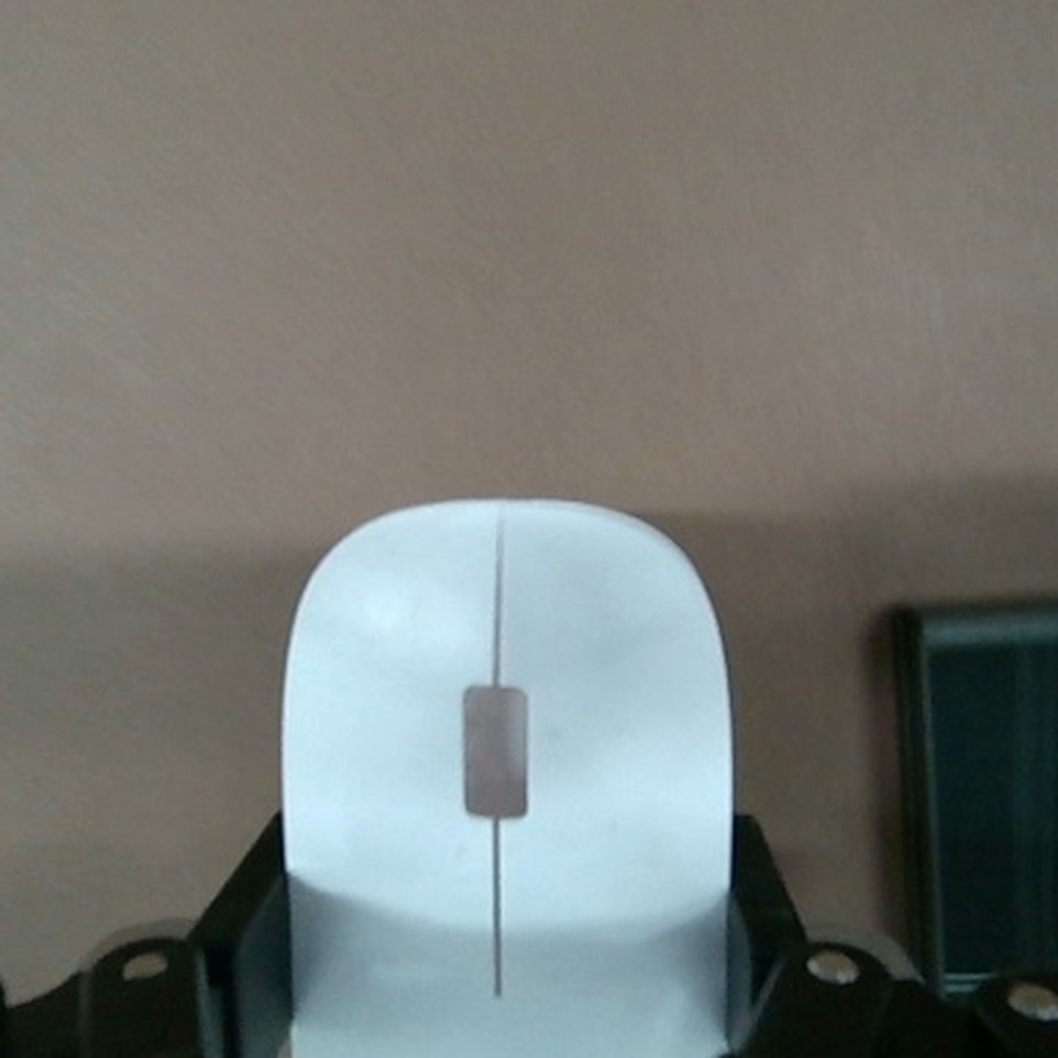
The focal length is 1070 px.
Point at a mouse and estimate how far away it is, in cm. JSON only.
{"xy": [508, 709], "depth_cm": 13.1}
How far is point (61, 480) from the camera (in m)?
0.175
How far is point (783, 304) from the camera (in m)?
0.168
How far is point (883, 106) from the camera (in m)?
0.165
